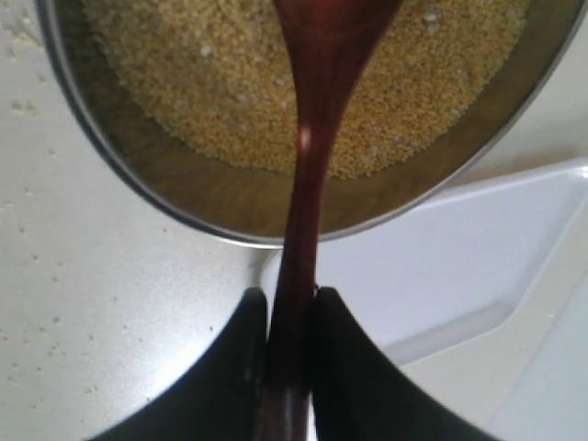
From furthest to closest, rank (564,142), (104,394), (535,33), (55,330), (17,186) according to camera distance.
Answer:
(564,142)
(104,394)
(55,330)
(17,186)
(535,33)

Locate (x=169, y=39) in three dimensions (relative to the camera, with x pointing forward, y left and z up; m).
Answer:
(0.111, 0.030, 0.039)

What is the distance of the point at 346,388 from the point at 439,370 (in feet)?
1.466

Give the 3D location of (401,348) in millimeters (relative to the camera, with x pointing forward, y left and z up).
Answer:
(388, -94, -125)

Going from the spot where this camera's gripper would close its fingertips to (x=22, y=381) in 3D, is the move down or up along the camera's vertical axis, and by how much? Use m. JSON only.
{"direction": "down", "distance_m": 0.056}

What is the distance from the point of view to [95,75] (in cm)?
10.1

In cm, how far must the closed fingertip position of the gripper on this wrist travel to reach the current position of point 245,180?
4.9

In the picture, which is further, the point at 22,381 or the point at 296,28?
the point at 22,381

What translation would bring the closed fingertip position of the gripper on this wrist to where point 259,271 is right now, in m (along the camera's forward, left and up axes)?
(0.129, 0.017, -0.007)

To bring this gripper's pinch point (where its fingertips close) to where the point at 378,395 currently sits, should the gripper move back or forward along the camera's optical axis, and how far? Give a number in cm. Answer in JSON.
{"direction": "back", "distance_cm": 4.9}

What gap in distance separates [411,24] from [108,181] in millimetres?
123

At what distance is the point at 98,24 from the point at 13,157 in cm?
7.7

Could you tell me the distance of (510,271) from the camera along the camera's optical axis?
0.390 meters

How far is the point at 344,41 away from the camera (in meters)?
0.110

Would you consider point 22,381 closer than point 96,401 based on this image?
Yes

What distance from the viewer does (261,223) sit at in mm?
137

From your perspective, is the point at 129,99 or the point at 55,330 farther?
the point at 55,330

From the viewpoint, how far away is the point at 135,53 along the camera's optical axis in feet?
0.366

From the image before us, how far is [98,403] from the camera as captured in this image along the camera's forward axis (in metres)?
0.260

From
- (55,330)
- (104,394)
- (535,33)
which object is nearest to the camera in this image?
(535,33)

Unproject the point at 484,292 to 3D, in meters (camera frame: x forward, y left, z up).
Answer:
(0.394, -0.167, -0.079)

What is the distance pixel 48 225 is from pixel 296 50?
12.5 cm

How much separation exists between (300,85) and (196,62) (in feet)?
0.096

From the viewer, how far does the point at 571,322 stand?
20.15 inches

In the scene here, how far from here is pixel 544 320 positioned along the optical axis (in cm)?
51.8

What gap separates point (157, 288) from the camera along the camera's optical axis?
0.733 feet

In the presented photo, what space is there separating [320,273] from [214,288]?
6.6 centimetres
